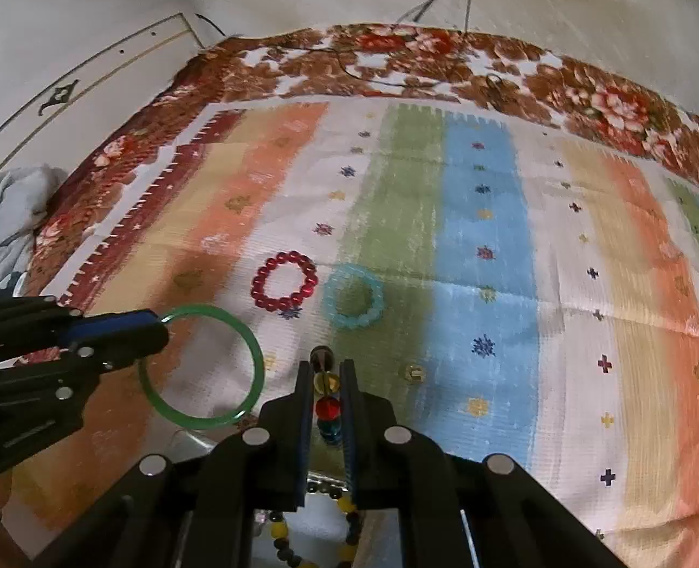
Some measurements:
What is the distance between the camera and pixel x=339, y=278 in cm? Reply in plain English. That's 34.7 centimetres.
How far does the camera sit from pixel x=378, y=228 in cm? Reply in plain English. That's 38.7 centimetres.
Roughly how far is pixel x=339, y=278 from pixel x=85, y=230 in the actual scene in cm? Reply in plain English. Best guess: 46.1 centimetres.
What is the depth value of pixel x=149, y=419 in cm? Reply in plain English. Depth: 25.5 centimetres.
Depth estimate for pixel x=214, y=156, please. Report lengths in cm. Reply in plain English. It's roughly 52.1 centimetres from the lens.
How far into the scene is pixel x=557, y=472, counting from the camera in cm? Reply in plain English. Close to 20.9 centimetres.
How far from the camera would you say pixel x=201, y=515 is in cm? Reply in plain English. That's 4.7 centimetres.
